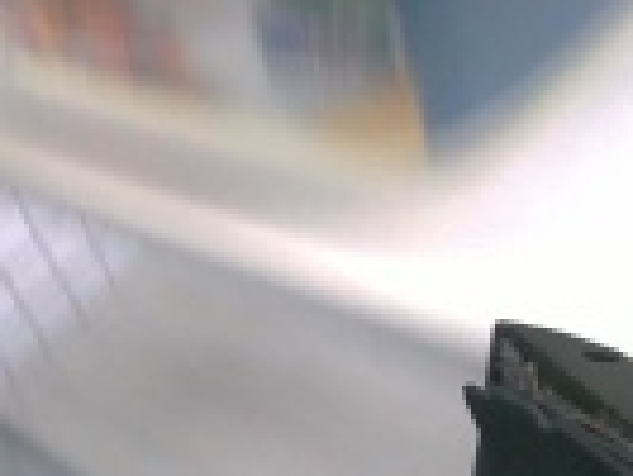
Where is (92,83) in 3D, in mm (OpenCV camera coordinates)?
(-60, -42, 276)

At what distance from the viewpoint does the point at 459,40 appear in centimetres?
19.7

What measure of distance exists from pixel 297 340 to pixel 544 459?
0.371 meters

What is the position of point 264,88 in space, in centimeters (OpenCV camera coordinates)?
(-1.2, -3.1, 22.0)

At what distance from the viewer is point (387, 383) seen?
16.96 inches

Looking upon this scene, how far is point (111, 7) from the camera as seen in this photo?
238 mm

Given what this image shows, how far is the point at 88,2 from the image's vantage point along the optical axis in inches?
9.65

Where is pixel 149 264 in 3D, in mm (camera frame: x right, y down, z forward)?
(-87, 13, 537)

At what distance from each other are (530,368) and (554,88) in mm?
130

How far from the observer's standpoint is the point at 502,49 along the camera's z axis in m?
0.205

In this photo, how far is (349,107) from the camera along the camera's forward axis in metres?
0.209

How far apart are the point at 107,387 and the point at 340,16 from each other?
317 millimetres

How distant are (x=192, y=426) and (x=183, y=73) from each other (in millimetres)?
234

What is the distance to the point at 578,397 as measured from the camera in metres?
0.091

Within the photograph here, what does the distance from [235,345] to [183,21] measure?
0.873 feet

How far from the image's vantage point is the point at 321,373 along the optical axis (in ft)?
1.458

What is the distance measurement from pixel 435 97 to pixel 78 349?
34.0 centimetres

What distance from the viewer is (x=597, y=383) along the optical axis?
92mm
